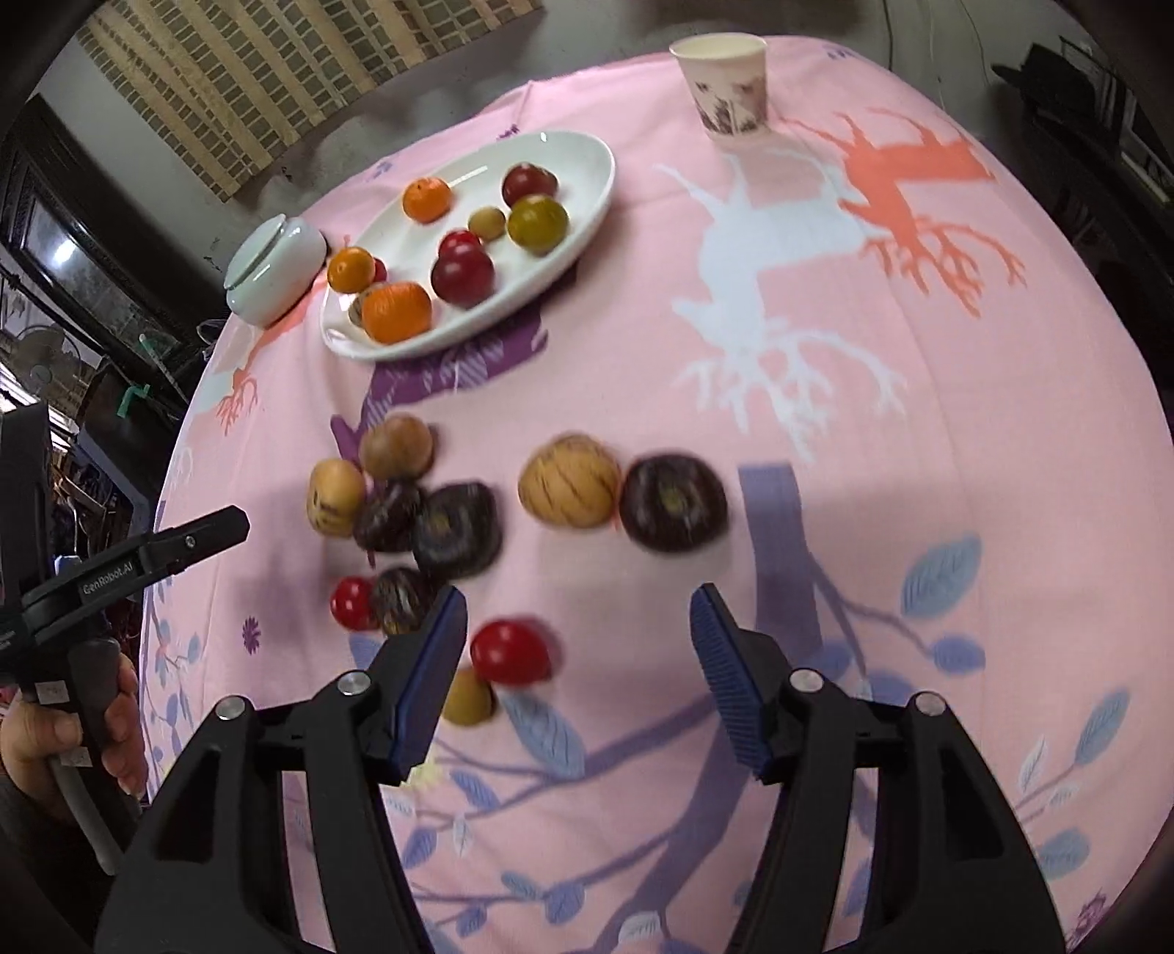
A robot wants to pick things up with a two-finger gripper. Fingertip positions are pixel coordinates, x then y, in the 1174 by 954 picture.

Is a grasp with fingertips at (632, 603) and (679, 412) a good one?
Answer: Yes

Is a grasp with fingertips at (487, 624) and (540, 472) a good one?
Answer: No

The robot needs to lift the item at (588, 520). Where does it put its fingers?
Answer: [[609, 567], [641, 437]]

